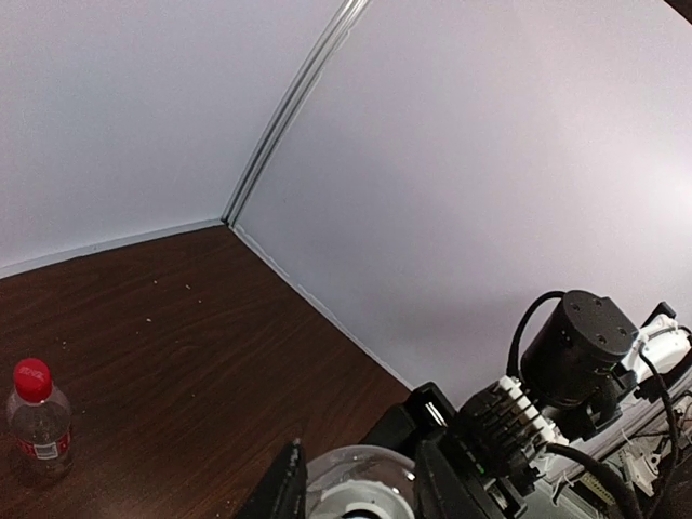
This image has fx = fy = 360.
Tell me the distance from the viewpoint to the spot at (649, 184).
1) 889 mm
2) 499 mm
2
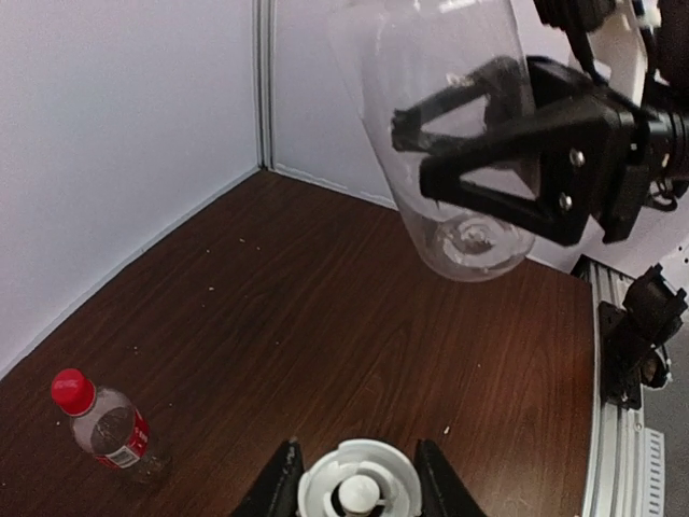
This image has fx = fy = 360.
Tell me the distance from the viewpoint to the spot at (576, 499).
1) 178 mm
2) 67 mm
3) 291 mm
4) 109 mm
3
